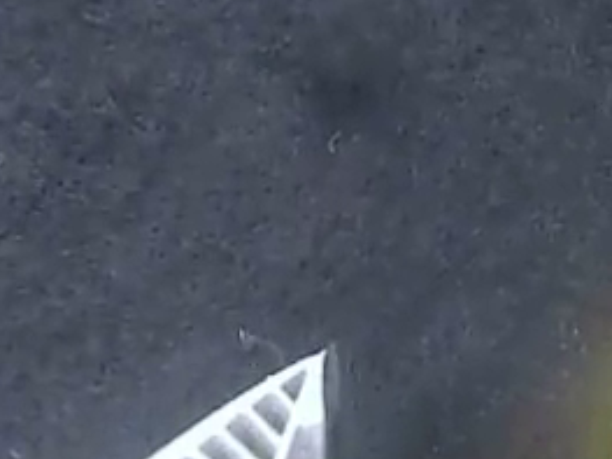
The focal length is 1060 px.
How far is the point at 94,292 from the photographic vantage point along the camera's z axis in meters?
0.155

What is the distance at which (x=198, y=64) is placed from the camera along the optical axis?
0.530 feet

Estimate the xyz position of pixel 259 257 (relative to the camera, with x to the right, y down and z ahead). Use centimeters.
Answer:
(-0.7, 0.4, 15.8)

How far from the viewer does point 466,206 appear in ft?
0.534

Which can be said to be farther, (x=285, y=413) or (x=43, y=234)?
(x=43, y=234)

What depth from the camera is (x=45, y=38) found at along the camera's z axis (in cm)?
16.0

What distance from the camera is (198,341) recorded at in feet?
0.509

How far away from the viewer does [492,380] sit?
6.27 inches

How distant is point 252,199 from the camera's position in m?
0.159

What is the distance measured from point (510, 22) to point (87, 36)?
65 mm

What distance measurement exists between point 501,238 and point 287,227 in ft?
0.109

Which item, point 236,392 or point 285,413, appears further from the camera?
point 236,392

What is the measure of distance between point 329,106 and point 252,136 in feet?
0.041

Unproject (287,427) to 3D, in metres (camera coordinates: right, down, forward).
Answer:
(-0.002, 0.021, 0.115)

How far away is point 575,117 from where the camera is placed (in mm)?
167

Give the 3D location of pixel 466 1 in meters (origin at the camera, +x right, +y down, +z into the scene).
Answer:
(0.026, -0.037, 0.168)

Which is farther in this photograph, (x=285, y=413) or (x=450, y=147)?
(x=450, y=147)

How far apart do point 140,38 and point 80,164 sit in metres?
0.021

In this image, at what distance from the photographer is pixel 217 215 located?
158 millimetres
